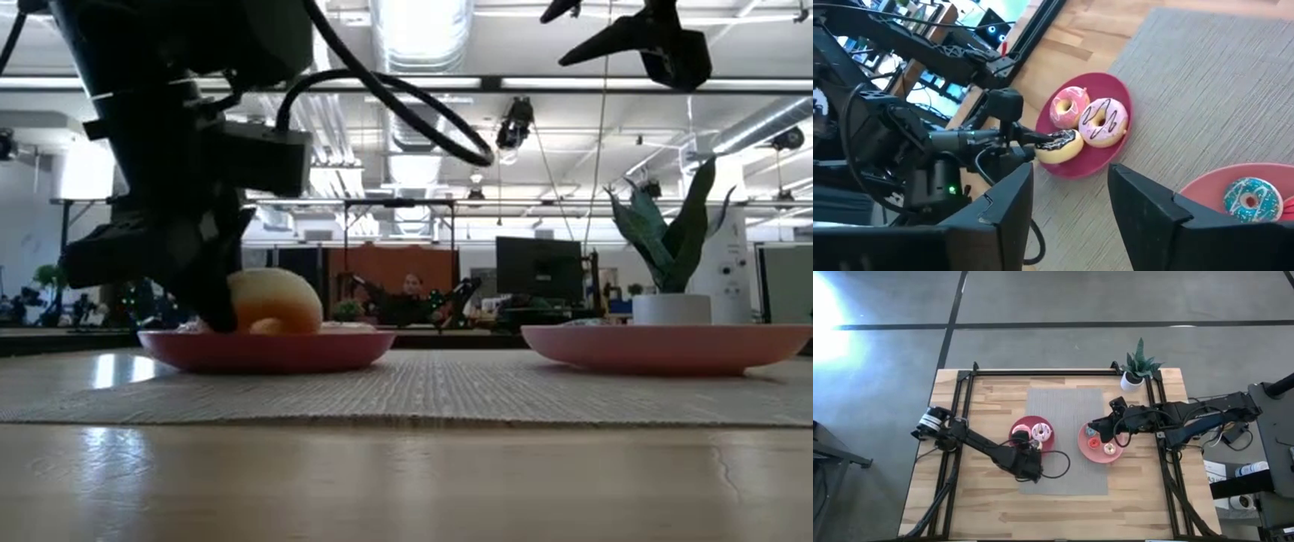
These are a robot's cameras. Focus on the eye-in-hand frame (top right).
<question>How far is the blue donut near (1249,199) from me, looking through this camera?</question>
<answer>about 23.9 cm</answer>
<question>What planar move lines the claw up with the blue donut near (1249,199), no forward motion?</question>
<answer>18.4 cm right; 8.8 cm down</answer>
